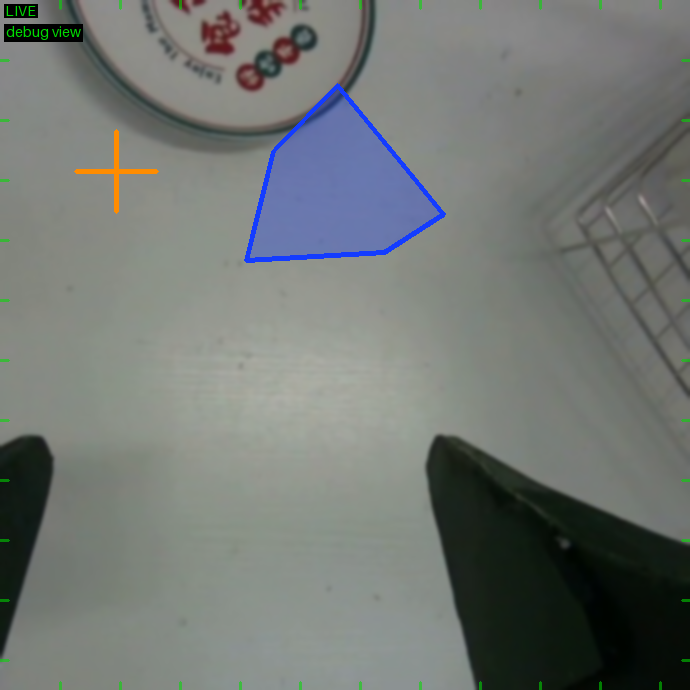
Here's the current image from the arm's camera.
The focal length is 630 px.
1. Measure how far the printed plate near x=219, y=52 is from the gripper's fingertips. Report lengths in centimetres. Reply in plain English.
It measures 27.2cm.
